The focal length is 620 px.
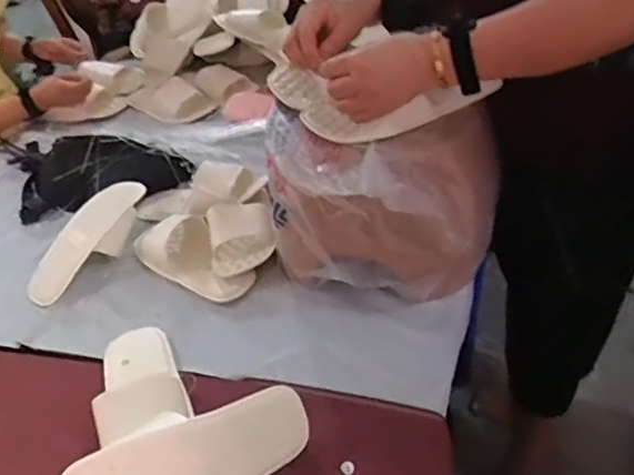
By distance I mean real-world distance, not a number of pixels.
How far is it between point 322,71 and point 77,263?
45.8 centimetres

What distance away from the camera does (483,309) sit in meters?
1.375

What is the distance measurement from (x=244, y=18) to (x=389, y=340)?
77.2 centimetres

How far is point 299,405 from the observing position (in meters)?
0.662

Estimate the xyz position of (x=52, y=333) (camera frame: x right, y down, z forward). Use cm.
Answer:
(-36.0, 13.1, 84.6)

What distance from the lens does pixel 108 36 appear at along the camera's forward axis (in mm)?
1709

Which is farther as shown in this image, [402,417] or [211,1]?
[211,1]

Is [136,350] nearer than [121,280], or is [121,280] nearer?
[136,350]

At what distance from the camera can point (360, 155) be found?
2.288ft

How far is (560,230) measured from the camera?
0.908 m

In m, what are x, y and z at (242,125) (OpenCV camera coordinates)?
(-0.131, -0.197, 1.098)

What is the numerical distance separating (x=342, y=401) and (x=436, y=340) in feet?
0.474

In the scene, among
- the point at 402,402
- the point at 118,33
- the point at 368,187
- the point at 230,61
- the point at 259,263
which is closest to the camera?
the point at 368,187

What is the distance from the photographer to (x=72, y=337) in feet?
2.744

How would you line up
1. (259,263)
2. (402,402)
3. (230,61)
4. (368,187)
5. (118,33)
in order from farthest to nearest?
(118,33) > (230,61) > (259,263) > (402,402) > (368,187)

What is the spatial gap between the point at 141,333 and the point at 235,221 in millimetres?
203

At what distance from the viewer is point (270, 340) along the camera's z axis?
0.777 metres

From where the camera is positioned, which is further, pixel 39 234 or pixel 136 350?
pixel 39 234

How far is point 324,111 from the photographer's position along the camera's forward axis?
73.4 centimetres

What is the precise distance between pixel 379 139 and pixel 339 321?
0.235m

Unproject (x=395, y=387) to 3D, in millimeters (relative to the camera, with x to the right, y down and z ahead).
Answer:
(92, 175, 723)

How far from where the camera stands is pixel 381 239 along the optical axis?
2.360ft

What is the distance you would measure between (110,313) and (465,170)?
50.7 cm
